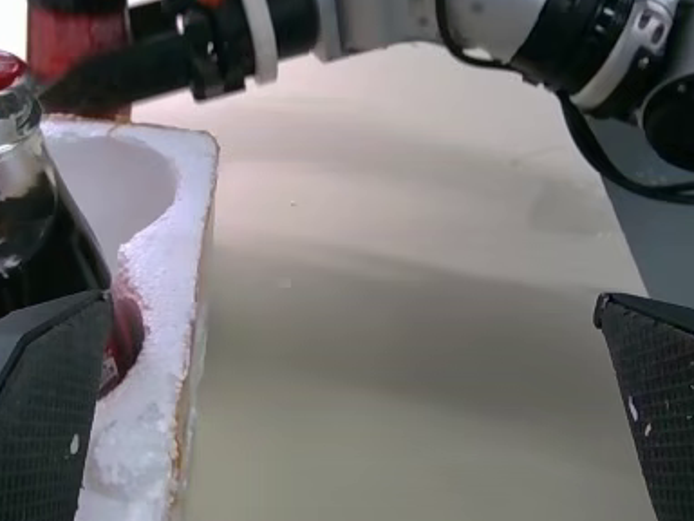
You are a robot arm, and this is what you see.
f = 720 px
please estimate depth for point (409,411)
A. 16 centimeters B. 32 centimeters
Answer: B. 32 centimeters
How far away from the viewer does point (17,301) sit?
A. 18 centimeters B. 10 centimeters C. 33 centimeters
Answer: A. 18 centimeters
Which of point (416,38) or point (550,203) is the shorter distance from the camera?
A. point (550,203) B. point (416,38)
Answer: B. point (416,38)
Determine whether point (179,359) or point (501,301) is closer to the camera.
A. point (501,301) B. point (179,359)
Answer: B. point (179,359)
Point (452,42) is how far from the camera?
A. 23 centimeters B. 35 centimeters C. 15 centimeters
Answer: B. 35 centimeters
